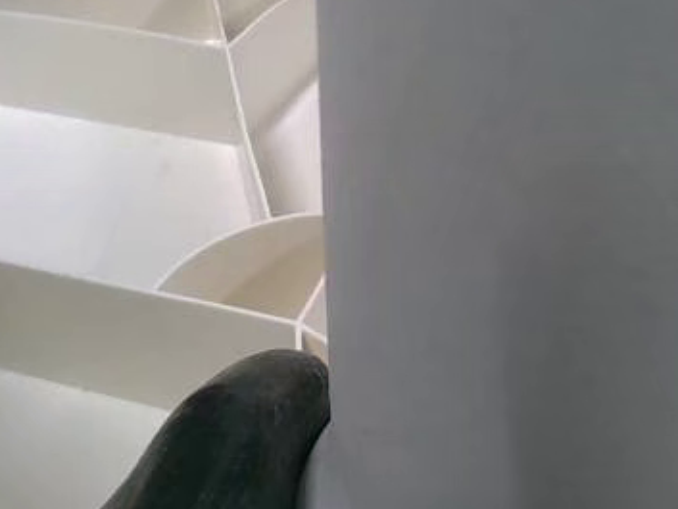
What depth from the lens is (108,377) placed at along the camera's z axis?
18.6 centimetres

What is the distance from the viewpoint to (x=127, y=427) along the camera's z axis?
0.181m

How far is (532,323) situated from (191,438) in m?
0.034

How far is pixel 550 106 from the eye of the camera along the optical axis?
47 millimetres

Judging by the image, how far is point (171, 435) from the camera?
0.229 feet

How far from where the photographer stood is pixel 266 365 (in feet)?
0.264

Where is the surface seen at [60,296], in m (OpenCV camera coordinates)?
(-0.059, 0.009, 0.174)

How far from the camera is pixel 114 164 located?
0.875 feet

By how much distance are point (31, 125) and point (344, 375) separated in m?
0.256

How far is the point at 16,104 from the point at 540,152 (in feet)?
0.943

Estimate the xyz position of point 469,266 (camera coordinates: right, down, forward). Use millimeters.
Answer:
(8, 1, 50)

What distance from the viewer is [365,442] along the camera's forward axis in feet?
0.196

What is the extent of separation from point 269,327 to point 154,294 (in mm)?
24

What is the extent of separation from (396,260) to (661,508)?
2.8 centimetres

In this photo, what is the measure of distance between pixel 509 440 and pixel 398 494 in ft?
0.036

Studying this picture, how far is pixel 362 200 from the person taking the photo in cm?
5.4

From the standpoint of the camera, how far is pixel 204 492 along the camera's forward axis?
6.3 cm

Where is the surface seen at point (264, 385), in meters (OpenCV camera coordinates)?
(-0.007, 0.013, 0.077)
